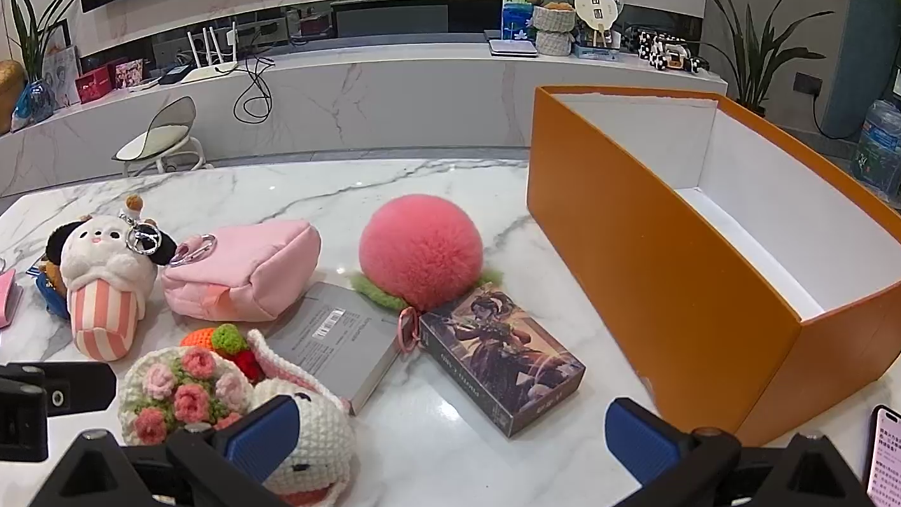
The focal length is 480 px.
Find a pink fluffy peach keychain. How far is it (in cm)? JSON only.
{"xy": [422, 248], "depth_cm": 29.1}
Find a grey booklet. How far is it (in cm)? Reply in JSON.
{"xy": [336, 334], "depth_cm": 29.4}
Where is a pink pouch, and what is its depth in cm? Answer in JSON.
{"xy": [234, 274], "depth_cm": 27.6}
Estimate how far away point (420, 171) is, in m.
0.51
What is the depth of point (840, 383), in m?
0.22
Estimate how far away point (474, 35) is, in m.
1.55
